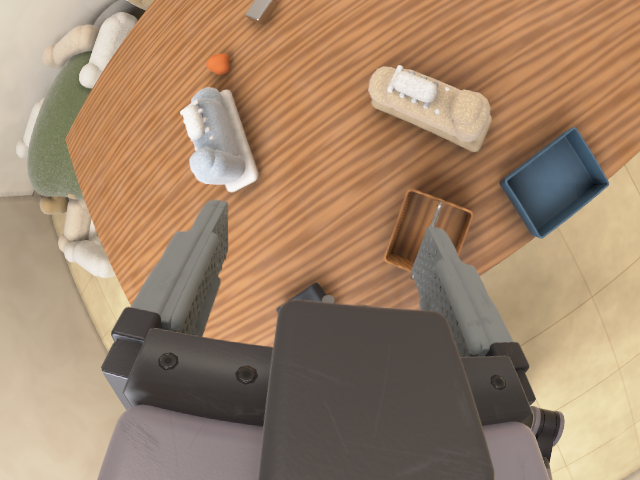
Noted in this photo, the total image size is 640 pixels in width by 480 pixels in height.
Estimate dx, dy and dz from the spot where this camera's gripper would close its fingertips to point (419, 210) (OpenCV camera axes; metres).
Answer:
(0.136, -0.040, 0.285)

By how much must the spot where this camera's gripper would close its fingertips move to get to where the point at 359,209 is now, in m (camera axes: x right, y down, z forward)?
(0.055, -0.044, 0.319)

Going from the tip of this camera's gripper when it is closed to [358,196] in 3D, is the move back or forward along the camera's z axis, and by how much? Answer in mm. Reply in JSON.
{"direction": "forward", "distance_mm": 318}

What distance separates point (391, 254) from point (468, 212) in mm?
123

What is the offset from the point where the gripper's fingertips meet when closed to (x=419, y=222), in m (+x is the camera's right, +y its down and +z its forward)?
(0.136, -0.024, 0.287)

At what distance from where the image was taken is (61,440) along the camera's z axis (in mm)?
1294

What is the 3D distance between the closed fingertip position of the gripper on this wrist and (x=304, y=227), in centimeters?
35.6

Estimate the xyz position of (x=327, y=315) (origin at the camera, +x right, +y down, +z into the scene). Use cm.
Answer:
(0.1, 1.2, 5.3)

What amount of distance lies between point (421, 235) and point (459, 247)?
0.07 meters

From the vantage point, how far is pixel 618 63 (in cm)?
29.8

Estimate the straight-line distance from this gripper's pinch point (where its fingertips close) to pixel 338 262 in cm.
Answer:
34.4

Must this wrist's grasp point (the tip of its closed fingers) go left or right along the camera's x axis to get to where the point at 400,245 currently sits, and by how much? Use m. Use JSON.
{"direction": "right", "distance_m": 0.112}

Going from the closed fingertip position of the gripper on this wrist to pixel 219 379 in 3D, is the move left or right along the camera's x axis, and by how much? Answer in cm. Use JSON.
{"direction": "left", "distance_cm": 2.4}

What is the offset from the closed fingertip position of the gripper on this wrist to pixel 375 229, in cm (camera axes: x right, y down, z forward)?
(7.8, -1.4, 31.4)

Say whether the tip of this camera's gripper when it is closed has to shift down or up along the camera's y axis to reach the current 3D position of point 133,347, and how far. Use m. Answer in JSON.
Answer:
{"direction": "down", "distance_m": 0.030}

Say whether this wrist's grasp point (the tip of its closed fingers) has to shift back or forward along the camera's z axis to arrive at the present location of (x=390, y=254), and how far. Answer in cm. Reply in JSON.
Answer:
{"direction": "forward", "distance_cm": 29.3}

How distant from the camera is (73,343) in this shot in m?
1.76

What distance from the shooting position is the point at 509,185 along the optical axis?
15.49 inches

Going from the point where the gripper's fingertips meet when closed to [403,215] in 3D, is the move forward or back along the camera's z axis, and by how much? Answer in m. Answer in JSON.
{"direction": "forward", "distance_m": 0.280}

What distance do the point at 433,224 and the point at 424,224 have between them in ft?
0.35
